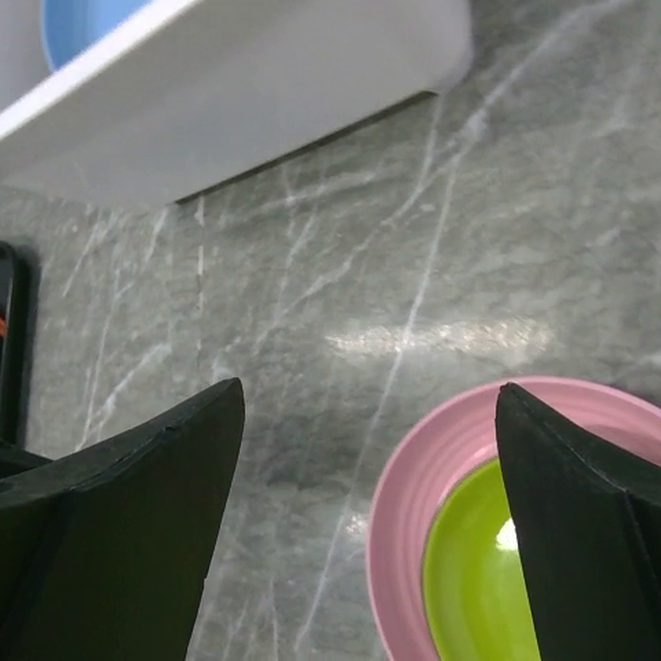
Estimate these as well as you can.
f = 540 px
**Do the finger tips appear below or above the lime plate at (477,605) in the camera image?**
above

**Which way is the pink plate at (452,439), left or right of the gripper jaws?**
right

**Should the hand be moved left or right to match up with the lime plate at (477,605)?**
right

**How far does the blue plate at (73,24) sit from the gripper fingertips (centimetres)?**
38.1 centimetres

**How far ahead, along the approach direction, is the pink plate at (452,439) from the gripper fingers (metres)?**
0.060 metres

